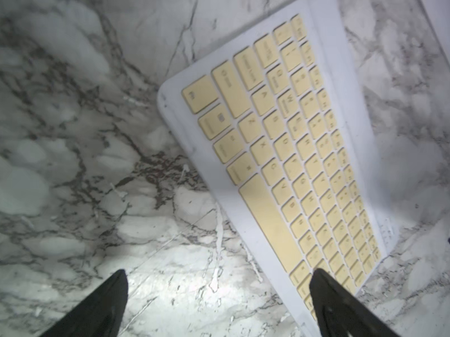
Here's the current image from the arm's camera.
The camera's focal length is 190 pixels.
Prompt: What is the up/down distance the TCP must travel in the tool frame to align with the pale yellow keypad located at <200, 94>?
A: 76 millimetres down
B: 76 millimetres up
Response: B: 76 millimetres up

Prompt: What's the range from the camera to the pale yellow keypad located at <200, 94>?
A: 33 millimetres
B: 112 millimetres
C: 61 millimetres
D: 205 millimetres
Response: B: 112 millimetres

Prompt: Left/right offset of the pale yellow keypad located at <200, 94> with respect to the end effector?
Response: 10 millimetres to the left

